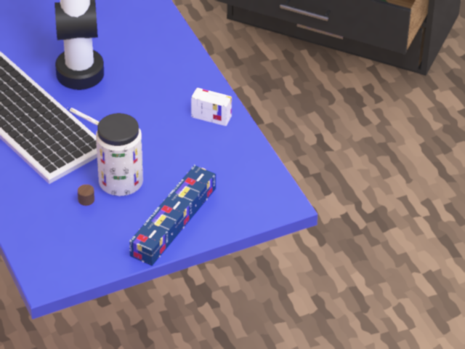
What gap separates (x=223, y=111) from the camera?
300.3 cm

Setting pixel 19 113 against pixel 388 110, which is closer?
pixel 19 113

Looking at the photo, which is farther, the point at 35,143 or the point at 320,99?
the point at 320,99

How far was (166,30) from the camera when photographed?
3216 millimetres

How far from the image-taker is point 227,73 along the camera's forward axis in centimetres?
446.6

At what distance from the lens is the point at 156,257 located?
278.4 cm

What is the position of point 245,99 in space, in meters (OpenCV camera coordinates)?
(0.035, -0.196, 4.392)

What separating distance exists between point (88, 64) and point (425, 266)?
1231 mm

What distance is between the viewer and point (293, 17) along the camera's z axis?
4.33 m

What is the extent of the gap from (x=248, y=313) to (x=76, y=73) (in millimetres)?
999

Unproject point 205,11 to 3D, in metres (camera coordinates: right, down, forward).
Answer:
(-0.076, -0.453, 4.650)

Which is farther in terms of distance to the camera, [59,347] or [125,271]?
[59,347]

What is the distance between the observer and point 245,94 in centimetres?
440.9

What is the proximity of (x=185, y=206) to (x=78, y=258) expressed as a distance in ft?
0.66

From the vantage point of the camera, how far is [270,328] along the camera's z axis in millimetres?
3838

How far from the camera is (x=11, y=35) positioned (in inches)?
126.09

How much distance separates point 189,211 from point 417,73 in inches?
69.40
